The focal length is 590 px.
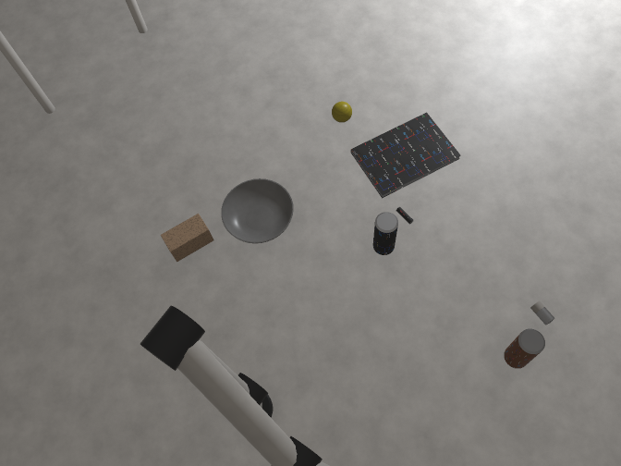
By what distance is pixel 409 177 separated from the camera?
4.978 feet

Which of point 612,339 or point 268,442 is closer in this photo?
point 268,442

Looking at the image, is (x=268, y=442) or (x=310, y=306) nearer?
(x=268, y=442)

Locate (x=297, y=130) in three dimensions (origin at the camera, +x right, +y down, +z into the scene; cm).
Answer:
(-3.7, -28.2, 162.3)

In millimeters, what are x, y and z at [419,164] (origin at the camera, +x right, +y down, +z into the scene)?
(283, -180, 1534)

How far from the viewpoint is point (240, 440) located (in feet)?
4.175

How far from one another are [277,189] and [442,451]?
0.729 meters

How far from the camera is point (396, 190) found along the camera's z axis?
152.1 cm

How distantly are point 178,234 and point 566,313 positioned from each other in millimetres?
930

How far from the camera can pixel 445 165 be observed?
1545 mm

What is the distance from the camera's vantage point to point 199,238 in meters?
1.438

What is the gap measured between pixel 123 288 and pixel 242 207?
35.8cm

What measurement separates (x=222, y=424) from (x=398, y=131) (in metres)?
0.868

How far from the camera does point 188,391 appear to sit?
132.6cm

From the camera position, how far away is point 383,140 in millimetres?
1573

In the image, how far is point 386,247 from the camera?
1.398m
